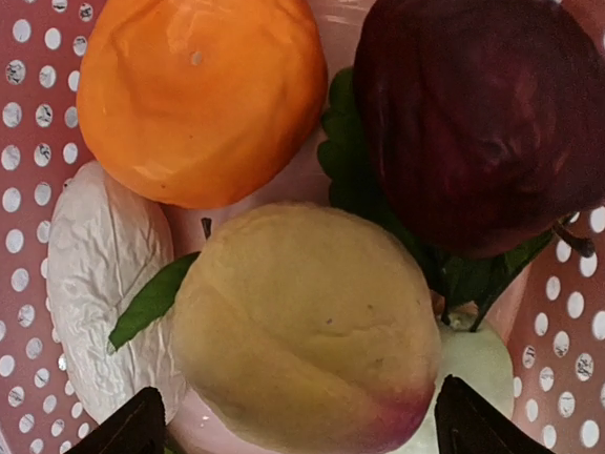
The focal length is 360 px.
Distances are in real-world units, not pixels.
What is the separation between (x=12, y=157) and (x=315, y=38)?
0.106 m

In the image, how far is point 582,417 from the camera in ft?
0.259

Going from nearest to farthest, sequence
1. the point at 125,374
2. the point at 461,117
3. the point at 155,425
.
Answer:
the point at 461,117 → the point at 155,425 → the point at 125,374

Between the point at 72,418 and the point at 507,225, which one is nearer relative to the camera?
the point at 507,225

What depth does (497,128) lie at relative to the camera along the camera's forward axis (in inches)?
2.50

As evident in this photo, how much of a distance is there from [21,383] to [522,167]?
0.174 meters

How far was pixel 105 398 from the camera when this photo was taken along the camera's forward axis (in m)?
0.113

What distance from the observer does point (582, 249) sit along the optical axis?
7.3 centimetres

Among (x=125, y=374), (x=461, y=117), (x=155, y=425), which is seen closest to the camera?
(x=461, y=117)

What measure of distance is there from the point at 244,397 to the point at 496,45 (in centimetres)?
9.4

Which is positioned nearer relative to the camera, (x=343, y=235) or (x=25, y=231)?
(x=343, y=235)

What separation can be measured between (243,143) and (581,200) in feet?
0.263

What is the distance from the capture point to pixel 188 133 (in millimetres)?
83

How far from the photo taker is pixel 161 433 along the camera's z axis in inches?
3.55

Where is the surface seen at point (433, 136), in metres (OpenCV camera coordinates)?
(0.028, -0.019, 0.072)

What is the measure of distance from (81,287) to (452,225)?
0.112 m

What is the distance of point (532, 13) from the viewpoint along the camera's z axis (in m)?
0.062

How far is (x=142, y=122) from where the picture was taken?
8.3 cm

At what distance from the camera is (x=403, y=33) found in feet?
0.245

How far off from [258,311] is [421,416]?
5.3 centimetres

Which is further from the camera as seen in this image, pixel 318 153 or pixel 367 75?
pixel 318 153

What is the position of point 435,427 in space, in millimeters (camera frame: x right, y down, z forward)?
(43, 65, 100)

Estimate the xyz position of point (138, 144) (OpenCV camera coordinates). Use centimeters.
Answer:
(-4.2, -2.1, 8.4)
